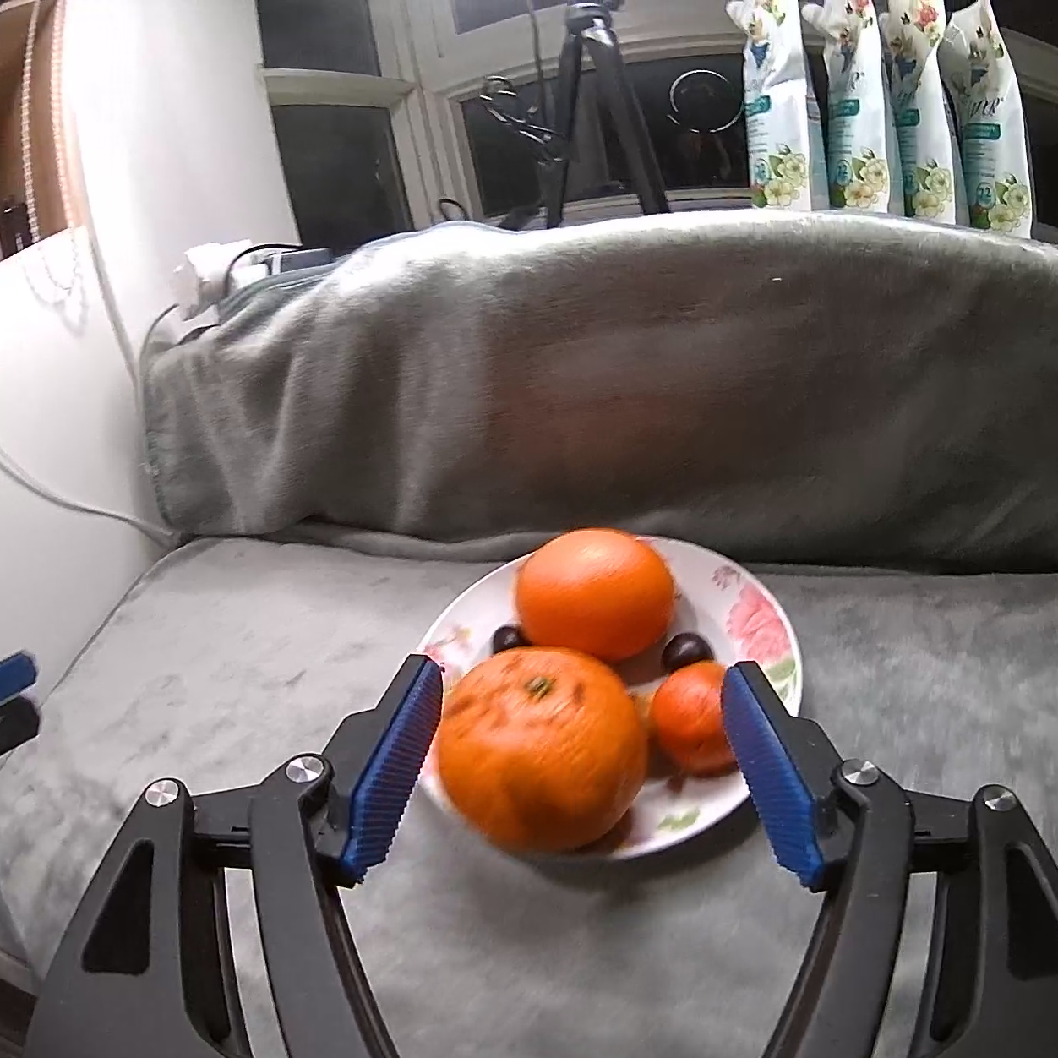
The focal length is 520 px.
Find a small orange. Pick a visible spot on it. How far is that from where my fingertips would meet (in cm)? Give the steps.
Where the fingertips would meet: at (581, 677), depth ≈ 12.9 cm
Small orange: at (595, 592), depth ≈ 22.1 cm
Ahead = object depth - fingertip depth = 22.1 - 12.9 = 9.2 cm
Right of the fingertips ≈ 0.7 cm
Down from the fingertips ≈ -1.1 cm
Total distance = √(ahead² + right² + down²) = √(9.2² + 0.7² + (-1.1)²) = 9.3 cm
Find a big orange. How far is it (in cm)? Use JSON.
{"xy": [542, 745], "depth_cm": 14.2}
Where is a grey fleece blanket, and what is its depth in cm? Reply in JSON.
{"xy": [646, 978], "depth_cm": 13.1}
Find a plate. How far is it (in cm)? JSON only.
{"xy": [726, 604], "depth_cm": 24.7}
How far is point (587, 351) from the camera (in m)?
0.250
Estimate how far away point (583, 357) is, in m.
0.252
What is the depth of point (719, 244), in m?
0.206
